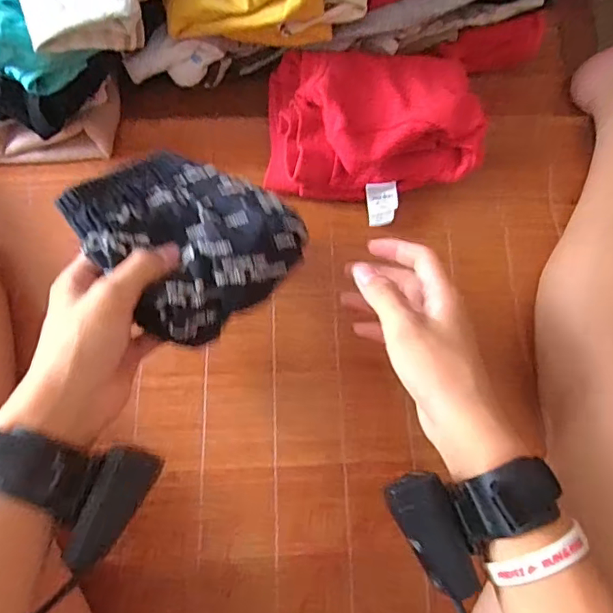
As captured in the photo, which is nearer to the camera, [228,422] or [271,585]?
[271,585]

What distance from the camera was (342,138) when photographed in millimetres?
462

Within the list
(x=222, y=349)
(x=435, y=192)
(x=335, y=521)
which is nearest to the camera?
(x=335, y=521)

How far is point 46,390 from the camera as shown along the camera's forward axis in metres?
0.291

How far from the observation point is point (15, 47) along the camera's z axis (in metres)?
0.420

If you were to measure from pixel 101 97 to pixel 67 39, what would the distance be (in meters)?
0.108

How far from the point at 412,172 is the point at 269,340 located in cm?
22.0

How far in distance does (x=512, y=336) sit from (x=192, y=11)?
1.377 ft

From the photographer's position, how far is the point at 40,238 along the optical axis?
0.531m

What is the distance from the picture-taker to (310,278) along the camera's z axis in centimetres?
49.4

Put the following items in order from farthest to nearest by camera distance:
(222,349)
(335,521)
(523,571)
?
(222,349) → (335,521) → (523,571)

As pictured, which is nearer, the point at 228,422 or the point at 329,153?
the point at 228,422

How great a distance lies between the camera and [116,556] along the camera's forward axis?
39.3cm

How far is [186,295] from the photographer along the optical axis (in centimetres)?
34.4

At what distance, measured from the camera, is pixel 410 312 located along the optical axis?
1.073 ft

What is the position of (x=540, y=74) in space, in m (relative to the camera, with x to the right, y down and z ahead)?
(0.280, -0.278, 0.606)

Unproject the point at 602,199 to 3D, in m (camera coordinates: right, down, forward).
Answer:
(0.283, -0.102, 0.485)

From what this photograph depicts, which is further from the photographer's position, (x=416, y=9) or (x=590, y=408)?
(x=416, y=9)

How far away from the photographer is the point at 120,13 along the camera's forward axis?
15.48 inches

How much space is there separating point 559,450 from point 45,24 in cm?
51.1

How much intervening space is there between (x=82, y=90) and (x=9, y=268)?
0.651 ft

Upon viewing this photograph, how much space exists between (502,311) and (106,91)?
0.459 m

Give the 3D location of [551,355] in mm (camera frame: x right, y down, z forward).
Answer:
(207, 41, 427)
